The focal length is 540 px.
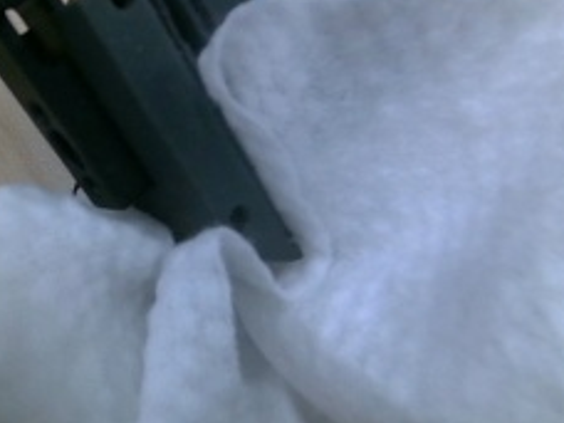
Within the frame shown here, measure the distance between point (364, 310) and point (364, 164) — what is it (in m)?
0.016

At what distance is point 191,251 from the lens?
5.8 cm

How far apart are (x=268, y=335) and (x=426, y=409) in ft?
0.061

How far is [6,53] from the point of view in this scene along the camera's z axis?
0.049 m

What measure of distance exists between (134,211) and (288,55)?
25mm

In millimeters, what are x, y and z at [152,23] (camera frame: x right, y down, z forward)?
(-13, -19, 53)

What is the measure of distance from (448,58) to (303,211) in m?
0.022

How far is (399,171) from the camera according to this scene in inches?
2.45

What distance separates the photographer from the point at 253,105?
60mm

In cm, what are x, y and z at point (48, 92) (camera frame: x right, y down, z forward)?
(-2.4, -1.2, 5.3)

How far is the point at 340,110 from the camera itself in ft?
0.205

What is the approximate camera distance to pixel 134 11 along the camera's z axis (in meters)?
0.051

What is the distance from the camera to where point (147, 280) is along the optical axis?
2.36 inches

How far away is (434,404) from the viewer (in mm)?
51

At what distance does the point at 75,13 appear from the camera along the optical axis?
0.049 m

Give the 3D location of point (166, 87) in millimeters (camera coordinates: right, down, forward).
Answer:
(-12, -13, 54)

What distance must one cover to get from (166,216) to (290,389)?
0.024 m

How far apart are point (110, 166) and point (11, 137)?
7.8 cm
